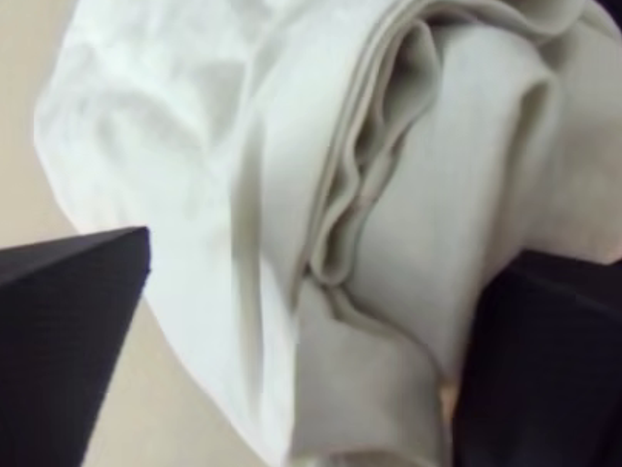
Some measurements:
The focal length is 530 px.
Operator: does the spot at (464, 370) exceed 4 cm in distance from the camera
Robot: Yes
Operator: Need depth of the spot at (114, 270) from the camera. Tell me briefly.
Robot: Close to 8.7 cm.
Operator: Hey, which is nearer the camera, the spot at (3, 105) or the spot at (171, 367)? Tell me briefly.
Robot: The spot at (171, 367), it seems.
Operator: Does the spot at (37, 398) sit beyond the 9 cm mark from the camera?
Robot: No
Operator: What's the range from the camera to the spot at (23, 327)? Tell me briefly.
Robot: Roughly 6.0 cm.
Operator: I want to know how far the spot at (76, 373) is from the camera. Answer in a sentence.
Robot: I'd say 7.5 cm.
